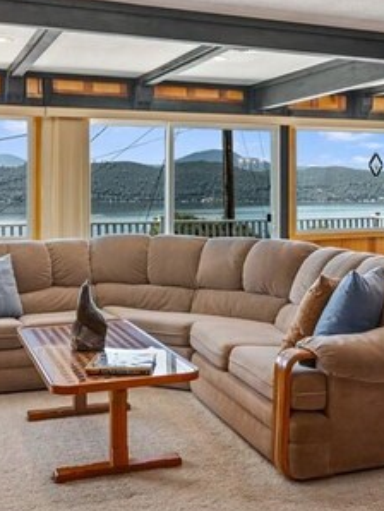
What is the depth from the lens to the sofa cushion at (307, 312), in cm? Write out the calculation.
Edge pixels: (326, 276), (290, 348)
Real span across the line of sight ≈ 40.0 cm
Apparent span = √((326 − 290)² + (348 − 276)²) = 80 px
Focal length ≈ 650 px
Depth = focal length × real span ÷ apparent span = 650 × 40.0 ÷ 80 = 325.0 cm
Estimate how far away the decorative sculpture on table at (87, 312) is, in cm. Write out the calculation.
Edge pixels: (89, 282), (80, 352)
Real span across the line of sight ≈ 36.3 cm
Apparent span = √((89 − 80)² + (352 − 282)²) = 71 px
Depth = focal length × real span ÷ apparent span = 650 × 36.3 ÷ 71 = 332.3 cm
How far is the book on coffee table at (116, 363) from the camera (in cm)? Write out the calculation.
Edge pixels: (87, 363), (155, 363)
Real span across the line of sight ≈ 32.1 cm
Apparent span = 155 − 87 = 68 px
Depth = focal length × real span ÷ apparent span = 650 × 32.1 ÷ 68 = 306.8 cm
